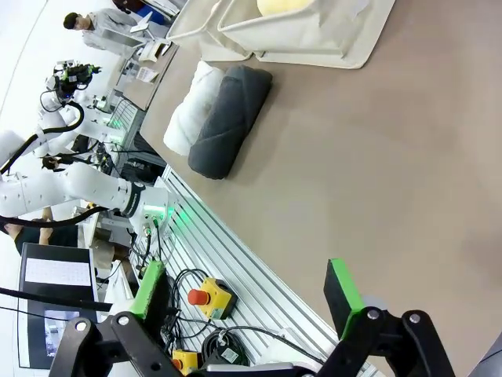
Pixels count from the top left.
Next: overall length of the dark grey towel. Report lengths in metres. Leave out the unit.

0.209

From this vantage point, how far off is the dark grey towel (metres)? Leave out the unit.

0.468

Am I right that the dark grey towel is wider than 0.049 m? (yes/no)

yes

